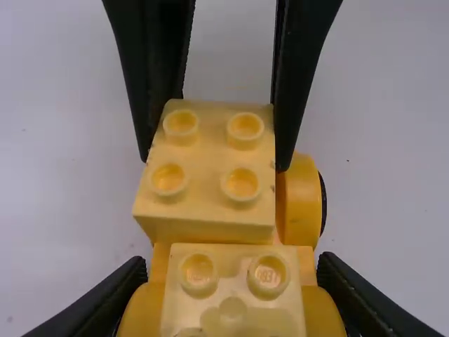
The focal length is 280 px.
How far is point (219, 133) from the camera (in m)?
0.074
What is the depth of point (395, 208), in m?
0.118
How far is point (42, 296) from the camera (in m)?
0.099
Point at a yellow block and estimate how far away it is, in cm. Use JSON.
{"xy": [235, 281], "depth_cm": 6.4}
